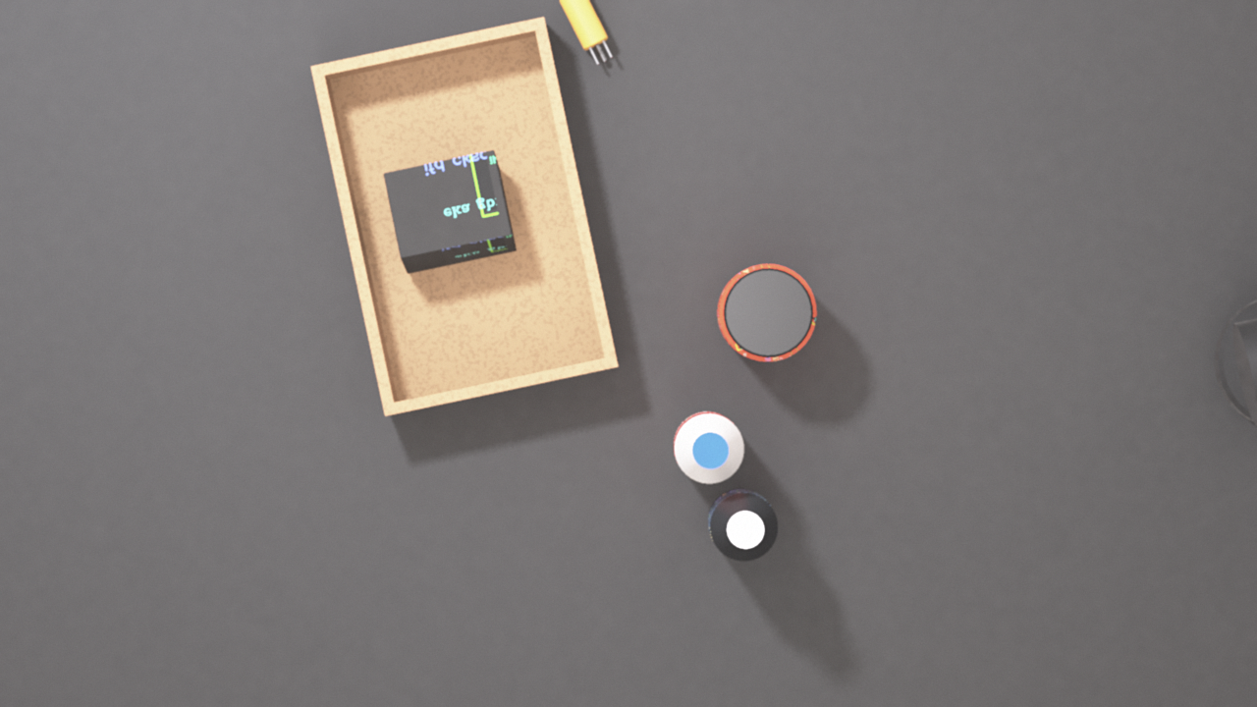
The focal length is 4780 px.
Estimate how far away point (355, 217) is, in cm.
403.5
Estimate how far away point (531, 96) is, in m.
4.083
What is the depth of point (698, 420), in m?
3.961
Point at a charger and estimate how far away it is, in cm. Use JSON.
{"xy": [586, 26], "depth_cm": 405.0}
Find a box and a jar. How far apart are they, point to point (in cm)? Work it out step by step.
Box: pixel (450, 212), depth ≈ 400.8 cm
Jar: pixel (767, 312), depth ≈ 397.7 cm
Offset in the image plane ≈ 27.8 cm
Depth offset = 400.8 - 397.7 = 3.1 cm
Total distance = √(offset in the image plane² + depth offset²) = √(27.8² + 3.1²) = 28.0 cm
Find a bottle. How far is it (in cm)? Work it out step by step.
Position in the image: (708, 448)
Edge pixels: (683, 422), (733, 473)
Apparent size = √((733 - 683)² + (473 - 422)²) = 71 px
Actual size ≈ 6.0 cm
Distance = focal length × actual size / apparent size = 4780 × 6.0 / 71 = 403.9 cm
